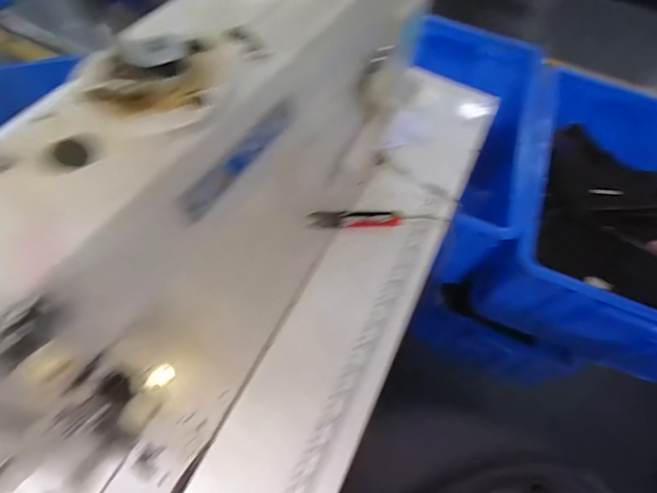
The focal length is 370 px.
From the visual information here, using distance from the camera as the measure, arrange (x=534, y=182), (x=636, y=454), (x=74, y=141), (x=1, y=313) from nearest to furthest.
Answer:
(x=1, y=313)
(x=74, y=141)
(x=534, y=182)
(x=636, y=454)

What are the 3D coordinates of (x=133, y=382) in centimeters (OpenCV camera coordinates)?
(-11.9, 8.3, 22.7)

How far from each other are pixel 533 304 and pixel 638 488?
81.3 centimetres

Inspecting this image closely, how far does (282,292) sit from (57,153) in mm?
251

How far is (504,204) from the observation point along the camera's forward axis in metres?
0.60

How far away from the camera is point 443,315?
822mm

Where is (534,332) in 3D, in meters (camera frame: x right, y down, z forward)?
(0.362, 0.152, 0.653)

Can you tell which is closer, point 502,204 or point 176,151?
point 176,151

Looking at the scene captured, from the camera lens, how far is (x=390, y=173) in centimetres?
46.8

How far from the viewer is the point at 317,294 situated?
39.2 cm

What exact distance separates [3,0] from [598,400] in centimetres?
199.1

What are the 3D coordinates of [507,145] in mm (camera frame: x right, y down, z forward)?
(305, -172, 634)

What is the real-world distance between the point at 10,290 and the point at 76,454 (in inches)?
9.29

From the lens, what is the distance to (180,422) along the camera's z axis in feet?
1.04

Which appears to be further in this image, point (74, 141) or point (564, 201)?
point (564, 201)

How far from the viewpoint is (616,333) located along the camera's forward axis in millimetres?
552

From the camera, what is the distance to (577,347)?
634mm

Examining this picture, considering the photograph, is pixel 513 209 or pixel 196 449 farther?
pixel 513 209

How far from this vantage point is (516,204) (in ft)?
1.91

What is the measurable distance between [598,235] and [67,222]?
0.83 metres

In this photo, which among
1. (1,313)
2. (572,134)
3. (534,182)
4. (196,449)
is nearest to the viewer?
(1,313)

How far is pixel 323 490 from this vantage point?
0.30m

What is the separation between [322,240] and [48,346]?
0.966ft
